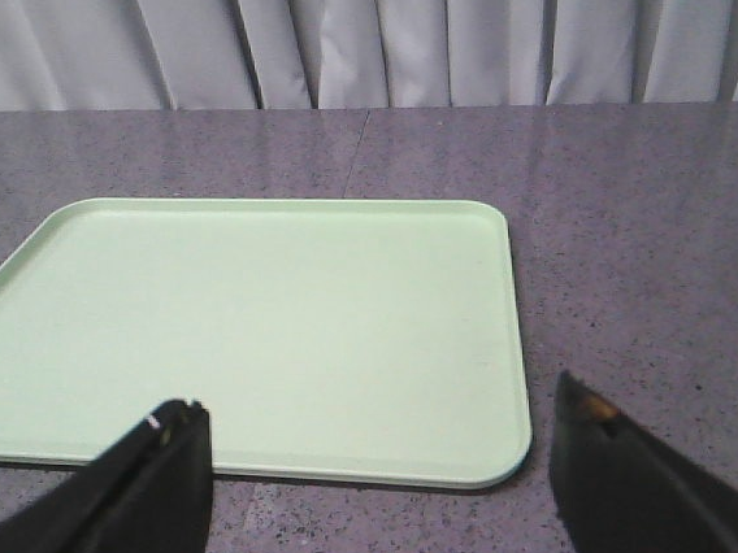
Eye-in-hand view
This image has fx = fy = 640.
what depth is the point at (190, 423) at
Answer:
10 centimetres
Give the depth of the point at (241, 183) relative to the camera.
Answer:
59 centimetres
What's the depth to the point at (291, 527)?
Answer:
31 centimetres
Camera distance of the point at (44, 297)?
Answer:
46 centimetres
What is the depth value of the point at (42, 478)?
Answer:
34 centimetres
